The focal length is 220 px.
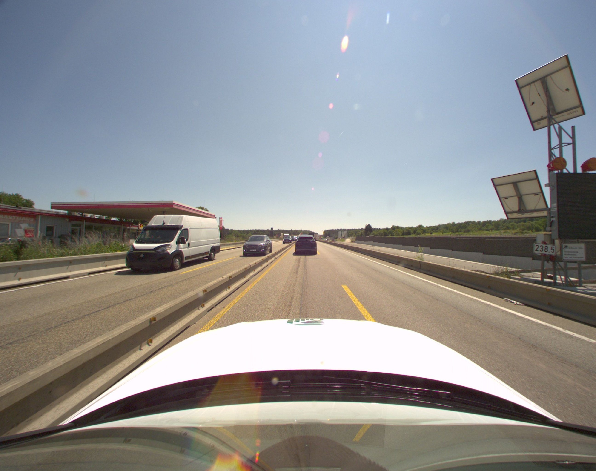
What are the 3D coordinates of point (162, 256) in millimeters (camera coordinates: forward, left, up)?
(9939, 6213, -962)

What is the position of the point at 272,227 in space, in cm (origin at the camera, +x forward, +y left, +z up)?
(6882, 906, 195)

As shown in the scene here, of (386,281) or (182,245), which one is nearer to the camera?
(386,281)

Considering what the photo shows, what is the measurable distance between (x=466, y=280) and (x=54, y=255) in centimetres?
1462

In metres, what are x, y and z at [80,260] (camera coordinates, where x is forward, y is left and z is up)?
(9.00, 8.96, -1.07)

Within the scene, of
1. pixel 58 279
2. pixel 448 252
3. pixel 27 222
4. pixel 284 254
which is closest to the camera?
pixel 58 279

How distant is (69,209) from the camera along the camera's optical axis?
26.9 meters

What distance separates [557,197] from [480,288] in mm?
2877

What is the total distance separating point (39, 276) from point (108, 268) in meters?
2.54

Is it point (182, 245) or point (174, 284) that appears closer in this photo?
point (174, 284)

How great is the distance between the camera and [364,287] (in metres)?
6.62

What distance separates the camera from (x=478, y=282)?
6637mm

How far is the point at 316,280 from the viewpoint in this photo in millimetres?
7619

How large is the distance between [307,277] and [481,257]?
176ft

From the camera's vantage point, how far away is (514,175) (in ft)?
22.9

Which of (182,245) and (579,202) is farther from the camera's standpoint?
(182,245)

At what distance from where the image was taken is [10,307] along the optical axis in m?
5.01

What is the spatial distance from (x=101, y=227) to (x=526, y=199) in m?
44.7

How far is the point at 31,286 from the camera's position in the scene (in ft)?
23.2

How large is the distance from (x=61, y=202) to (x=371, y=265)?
3638 cm

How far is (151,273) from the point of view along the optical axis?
9541 millimetres

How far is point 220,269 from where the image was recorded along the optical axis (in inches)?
413

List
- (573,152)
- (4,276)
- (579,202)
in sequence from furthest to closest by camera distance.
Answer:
(4,276) > (573,152) > (579,202)
